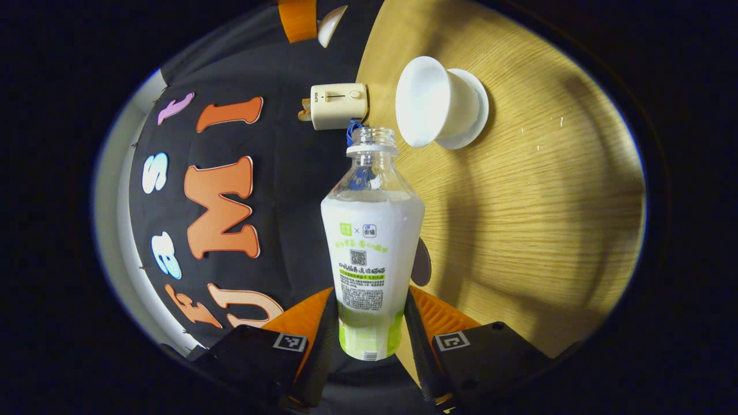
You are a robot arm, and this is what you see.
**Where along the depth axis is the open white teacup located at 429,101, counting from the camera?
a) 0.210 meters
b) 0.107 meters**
b

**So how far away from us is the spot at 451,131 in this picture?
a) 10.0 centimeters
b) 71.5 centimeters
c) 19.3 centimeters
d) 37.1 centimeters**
a

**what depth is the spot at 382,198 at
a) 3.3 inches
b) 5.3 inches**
a

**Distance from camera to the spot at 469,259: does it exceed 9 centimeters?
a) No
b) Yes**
b

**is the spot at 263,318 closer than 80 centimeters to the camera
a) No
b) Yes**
b

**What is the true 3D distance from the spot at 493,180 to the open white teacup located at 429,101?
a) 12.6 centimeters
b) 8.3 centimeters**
b

